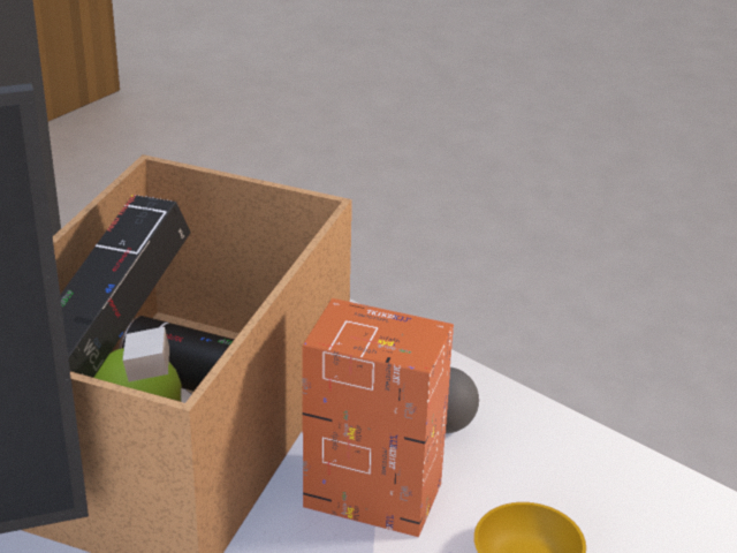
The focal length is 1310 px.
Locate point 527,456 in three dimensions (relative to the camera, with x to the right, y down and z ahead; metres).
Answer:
(0.133, 0.151, 1.103)

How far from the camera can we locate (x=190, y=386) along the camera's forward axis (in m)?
1.133

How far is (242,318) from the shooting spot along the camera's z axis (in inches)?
47.97

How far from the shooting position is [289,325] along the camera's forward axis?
3.382ft

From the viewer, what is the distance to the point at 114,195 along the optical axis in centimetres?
112.1

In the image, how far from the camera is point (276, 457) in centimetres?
107.3

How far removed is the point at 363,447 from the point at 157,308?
34.3 cm

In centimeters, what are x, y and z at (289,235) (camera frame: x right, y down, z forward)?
(-6.9, -3.6, 114.7)

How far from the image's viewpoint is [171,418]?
887 mm

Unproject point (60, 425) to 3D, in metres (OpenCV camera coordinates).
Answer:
(-0.206, 0.100, 0.875)

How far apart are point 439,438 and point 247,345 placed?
175mm

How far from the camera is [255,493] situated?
1.041 meters

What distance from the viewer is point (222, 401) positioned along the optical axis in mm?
931

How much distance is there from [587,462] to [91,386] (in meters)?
0.430

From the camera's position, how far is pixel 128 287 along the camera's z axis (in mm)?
1023

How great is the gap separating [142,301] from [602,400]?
58.15 inches

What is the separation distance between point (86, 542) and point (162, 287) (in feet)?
1.011
